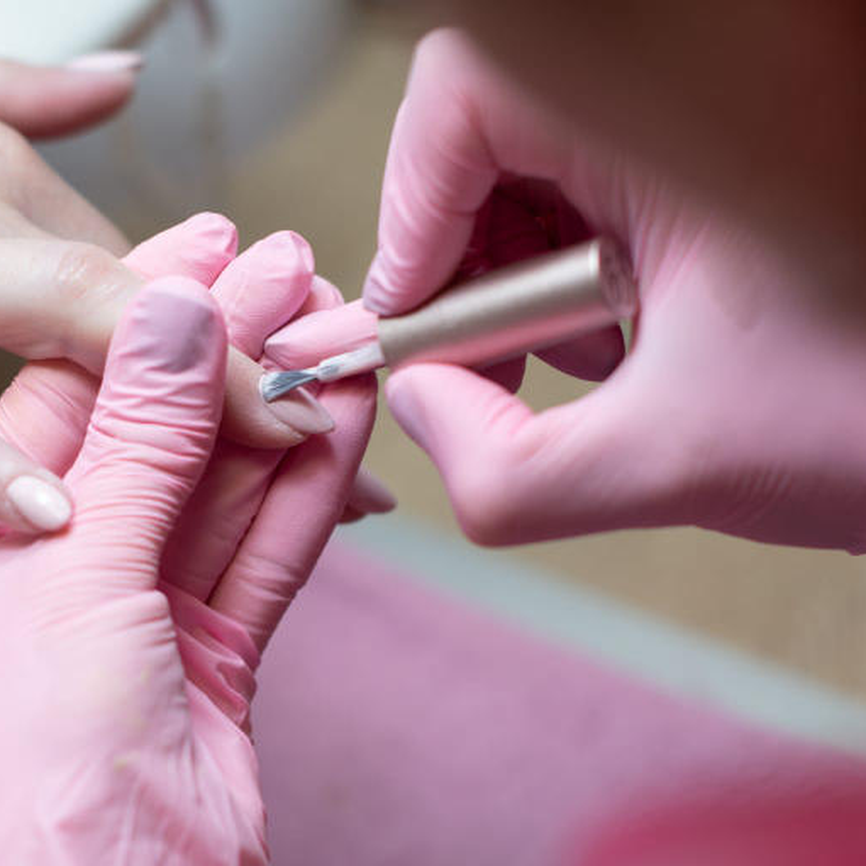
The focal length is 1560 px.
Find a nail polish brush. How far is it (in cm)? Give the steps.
Location: (494, 316)
Edge pixels: (263, 387), (629, 272)
Size in pixels = sqrt((629 - 263)**2 + (387 - 272)**2) = 384 px
Real size ~ 6.6 cm
Depth = focal length * real size / size in pixels = 1560 * 6.6 / 384 = 26.8 cm
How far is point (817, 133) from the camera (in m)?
0.239
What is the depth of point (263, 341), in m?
0.312
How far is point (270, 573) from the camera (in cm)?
31.3
